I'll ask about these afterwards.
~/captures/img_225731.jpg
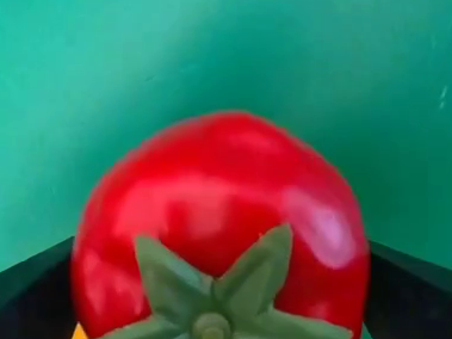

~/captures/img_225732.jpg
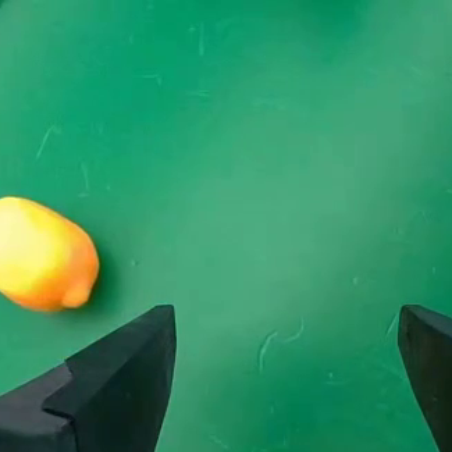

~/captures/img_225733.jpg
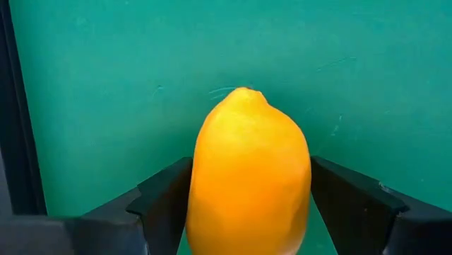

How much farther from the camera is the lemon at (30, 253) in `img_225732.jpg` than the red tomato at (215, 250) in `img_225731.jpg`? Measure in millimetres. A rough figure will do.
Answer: 147 millimeters.
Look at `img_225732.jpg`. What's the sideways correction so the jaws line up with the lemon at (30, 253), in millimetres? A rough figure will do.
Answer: Left 115 millimeters.
